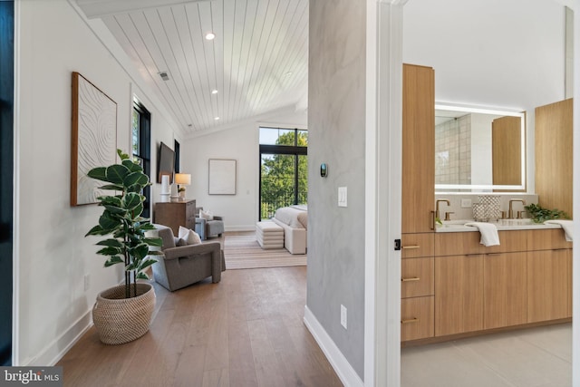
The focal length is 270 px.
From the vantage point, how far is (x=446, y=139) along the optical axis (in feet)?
8.76

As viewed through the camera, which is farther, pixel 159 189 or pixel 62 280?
pixel 159 189

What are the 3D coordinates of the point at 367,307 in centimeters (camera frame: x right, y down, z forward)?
(39, 57, 133)

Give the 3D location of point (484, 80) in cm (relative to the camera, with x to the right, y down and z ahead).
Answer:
(194, -113, 266)

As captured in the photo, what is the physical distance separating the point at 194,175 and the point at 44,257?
5.88 metres

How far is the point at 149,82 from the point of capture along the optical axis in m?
3.80

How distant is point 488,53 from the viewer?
2.62 meters

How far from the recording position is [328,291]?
189 cm

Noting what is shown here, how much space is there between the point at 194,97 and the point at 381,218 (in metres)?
4.38

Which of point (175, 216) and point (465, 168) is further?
point (175, 216)

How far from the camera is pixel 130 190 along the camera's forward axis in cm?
203

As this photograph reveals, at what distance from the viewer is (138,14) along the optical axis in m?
2.33

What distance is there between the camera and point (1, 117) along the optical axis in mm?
1419

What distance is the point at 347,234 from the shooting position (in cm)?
160

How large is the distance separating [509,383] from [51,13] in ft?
12.1

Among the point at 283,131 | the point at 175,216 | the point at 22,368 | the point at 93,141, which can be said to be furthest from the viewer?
the point at 283,131

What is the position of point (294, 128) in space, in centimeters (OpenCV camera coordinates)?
(12, -193, 788)

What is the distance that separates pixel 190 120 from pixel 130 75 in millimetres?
2959

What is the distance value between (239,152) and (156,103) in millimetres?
3363

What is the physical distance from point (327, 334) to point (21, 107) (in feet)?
7.56

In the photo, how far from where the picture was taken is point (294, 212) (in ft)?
17.0

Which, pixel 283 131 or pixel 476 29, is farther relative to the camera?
pixel 283 131

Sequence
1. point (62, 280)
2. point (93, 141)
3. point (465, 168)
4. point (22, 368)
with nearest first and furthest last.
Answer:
point (22, 368) < point (62, 280) < point (93, 141) < point (465, 168)
